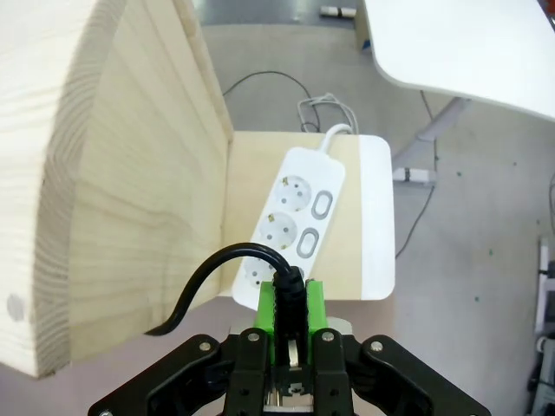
How far is the spot at pixel <125, 119> from the spot at pixel <385, 244> (cm)? Digits only.
31
How far does the spot at pixel <103, 113> lie from the point of view of this shot (cm)? Digits only.
10
Range to the spot at pixel <427, 342> (cm)? Digits only.
122
From where this photo was taken, how far away is the spot at pixel <300, 144> (cm)? Digits only.
37
Measure the straight-line distance from the spot at pixel <416, 175> to the spot at pixel <103, 113>. Report lengths in cm. Digits only.
137
